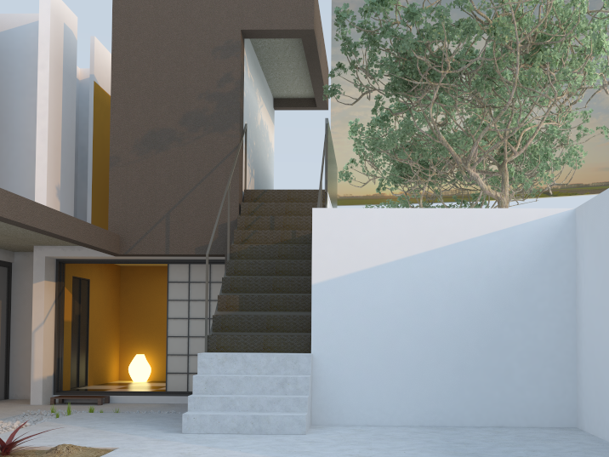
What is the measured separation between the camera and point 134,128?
10415mm

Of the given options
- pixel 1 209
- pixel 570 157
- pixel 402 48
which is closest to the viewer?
pixel 1 209

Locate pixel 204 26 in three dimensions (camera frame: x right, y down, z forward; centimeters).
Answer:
(-133, -269, 1053)

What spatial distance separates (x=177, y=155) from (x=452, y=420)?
5192 millimetres

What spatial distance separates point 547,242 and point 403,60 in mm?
3999

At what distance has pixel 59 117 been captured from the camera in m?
11.2

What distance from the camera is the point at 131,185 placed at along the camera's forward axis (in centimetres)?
1031

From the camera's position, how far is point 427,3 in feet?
74.4

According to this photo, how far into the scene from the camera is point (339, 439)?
6.51 m

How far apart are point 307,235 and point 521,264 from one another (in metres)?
2.92

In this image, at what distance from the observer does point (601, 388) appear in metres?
6.58

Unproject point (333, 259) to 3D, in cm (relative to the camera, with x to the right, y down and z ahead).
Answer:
(31, 33, 779)

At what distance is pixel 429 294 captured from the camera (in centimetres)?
766

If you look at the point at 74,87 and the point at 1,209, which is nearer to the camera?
the point at 1,209

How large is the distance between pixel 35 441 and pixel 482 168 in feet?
35.5

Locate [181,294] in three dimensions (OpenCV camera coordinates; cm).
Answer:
(-176, 94, 1084)

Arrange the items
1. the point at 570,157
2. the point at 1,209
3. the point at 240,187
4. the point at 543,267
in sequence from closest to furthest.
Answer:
the point at 1,209 < the point at 543,267 < the point at 240,187 < the point at 570,157

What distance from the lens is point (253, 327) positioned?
8.18m

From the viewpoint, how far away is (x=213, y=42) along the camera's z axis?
413 inches

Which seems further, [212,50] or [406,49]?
[212,50]

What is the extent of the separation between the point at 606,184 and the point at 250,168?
1251 centimetres

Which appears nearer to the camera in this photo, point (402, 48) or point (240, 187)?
point (402, 48)

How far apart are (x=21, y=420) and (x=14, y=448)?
2.66 m
